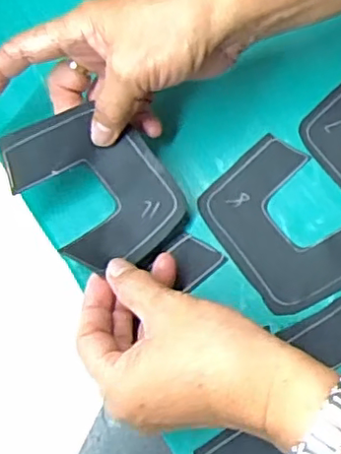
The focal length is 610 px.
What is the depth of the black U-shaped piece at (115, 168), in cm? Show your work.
Edge pixels: (37, 121), (149, 255)
Physical span ≈ 10.4 cm
Apparent span = √((149 - 37)² + (255 - 121)²) = 175 px
Distance from the camera = focal length · physical span / apparent span = 610 · 10.4 / 175 = 36.3 cm
